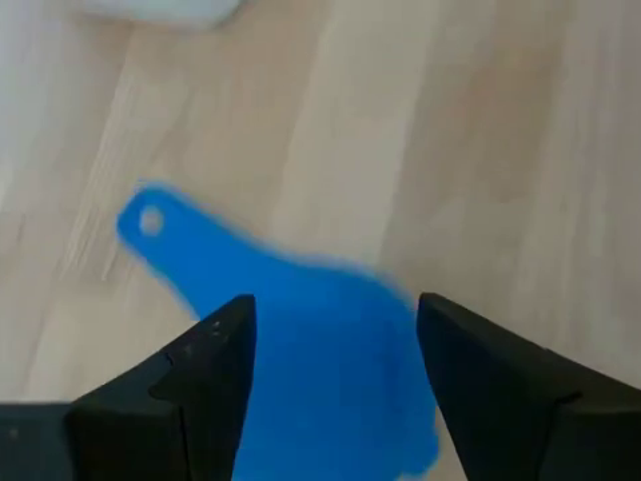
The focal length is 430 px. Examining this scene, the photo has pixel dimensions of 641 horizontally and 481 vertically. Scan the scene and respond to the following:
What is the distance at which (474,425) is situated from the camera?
0.08 meters

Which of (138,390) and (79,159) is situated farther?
(79,159)

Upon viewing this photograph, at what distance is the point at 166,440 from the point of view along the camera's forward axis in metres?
0.05

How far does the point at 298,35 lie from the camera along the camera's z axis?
0.18m

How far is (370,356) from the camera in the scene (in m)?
0.15

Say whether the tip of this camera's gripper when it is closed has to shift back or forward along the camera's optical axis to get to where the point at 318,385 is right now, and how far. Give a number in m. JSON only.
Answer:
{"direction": "forward", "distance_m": 0.044}

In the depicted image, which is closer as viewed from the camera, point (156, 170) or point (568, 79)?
point (568, 79)

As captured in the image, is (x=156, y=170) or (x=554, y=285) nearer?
(x=554, y=285)

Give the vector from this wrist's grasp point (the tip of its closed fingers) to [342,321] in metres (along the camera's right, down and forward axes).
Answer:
(0.003, 0.009, 0.046)

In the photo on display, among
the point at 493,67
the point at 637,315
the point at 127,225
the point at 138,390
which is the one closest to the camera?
the point at 138,390

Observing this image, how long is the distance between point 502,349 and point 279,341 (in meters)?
0.10

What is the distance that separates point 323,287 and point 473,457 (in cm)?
8.6

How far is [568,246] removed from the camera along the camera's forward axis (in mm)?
149

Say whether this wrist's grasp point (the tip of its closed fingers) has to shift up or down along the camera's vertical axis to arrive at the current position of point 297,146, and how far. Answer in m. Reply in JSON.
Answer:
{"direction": "up", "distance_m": 0.058}

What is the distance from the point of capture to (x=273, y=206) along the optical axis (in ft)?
0.57

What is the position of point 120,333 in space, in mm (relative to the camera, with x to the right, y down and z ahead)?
(-85, 39, 179)

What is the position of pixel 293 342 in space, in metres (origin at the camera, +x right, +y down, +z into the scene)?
(-0.010, 0.037, 0.158)

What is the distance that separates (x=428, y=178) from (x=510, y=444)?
0.356 ft

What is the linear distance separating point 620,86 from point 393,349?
0.12m

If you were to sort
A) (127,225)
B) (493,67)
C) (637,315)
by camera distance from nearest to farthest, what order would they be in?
1. (637,315)
2. (493,67)
3. (127,225)

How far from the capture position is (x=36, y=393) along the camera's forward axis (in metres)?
0.18

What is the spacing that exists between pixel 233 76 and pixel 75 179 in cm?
8.8

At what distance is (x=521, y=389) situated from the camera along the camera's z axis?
66 millimetres

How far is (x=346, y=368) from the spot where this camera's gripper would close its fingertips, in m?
0.05

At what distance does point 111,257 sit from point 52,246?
0.03 meters

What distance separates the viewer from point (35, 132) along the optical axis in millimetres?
205

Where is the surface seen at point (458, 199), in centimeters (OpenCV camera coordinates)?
(5.0, -1.5, 15.9)
